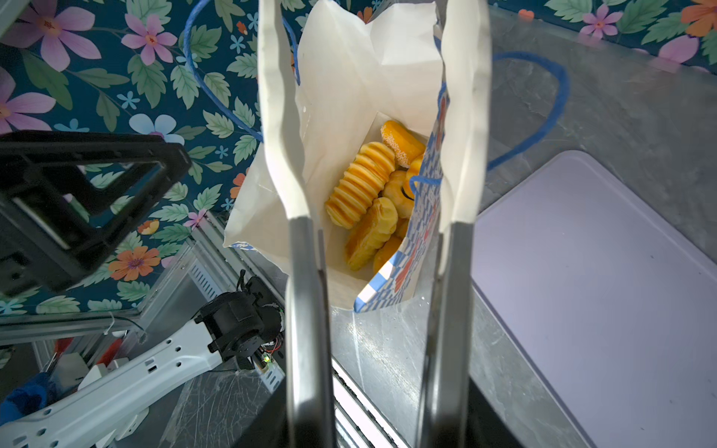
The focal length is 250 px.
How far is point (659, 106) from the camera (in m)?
0.405
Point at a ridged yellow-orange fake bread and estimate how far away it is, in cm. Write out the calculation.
Position in the image: (367, 173)
Edges: (334, 223), (386, 146)
Size in the image = sqrt((386 - 334)^2 + (223 - 146)^2) = 93 px
True size: about 14.4 cm
Depth = focal length * true size / size in the image = 250 * 14.4 / 93 = 38.7 cm
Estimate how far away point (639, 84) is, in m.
0.421
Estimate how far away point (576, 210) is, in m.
0.401
